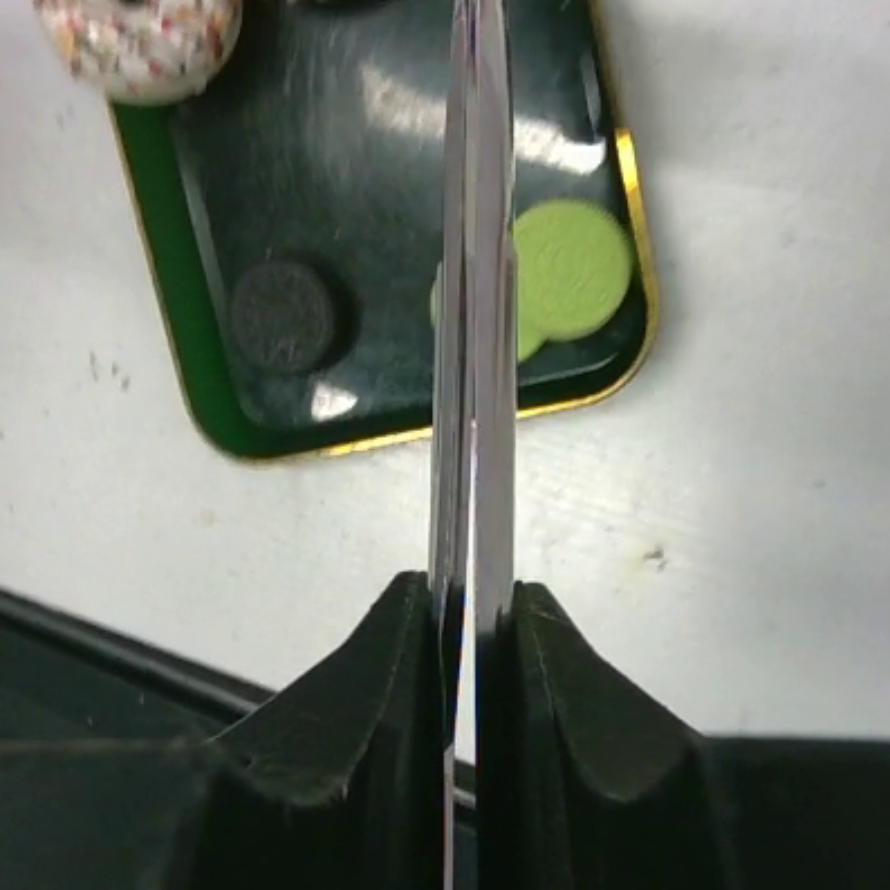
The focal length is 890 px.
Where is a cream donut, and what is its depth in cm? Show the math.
Position in the image: (142, 21)
Endpoints: (43, 25), (238, 25)
Apparent size = 238 − 43 = 195 px
Physical size ≈ 6.2 cm
Depth = focal length × physical size / apparent size = 890 × 6.2 / 195 = 28.3 cm
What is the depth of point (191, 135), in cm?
33.5
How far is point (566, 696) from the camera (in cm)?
9.1
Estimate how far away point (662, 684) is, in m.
0.33
